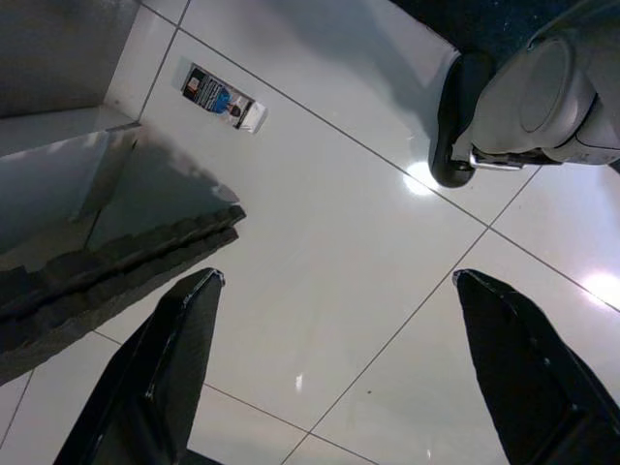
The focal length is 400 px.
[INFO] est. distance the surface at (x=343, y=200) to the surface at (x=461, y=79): 248 millimetres
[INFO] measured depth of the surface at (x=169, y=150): 621 millimetres
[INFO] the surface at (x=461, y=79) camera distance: 560 millimetres
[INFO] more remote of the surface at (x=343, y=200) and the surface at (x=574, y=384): The surface at (x=343, y=200)
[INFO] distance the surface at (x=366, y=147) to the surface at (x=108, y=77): 399 millimetres
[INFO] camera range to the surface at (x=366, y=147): 615 millimetres
